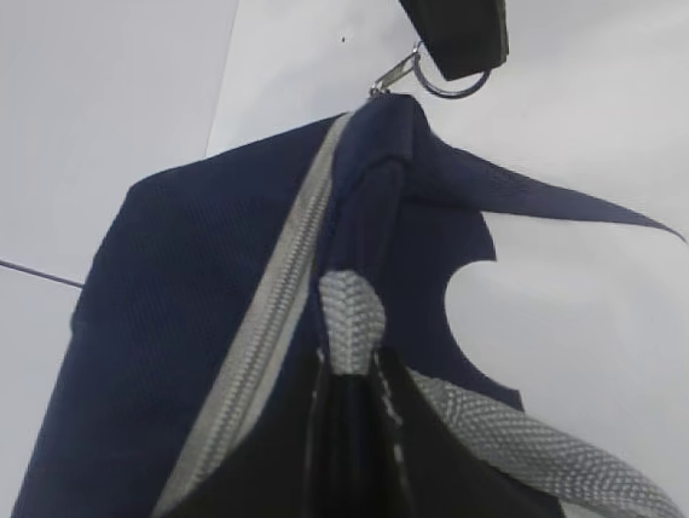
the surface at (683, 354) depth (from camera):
0.232 meters
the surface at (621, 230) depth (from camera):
0.263 meters
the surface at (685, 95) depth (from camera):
0.268 meters
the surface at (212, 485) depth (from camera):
0.079 meters
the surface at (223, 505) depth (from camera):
0.074 meters
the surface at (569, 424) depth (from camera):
0.245 meters
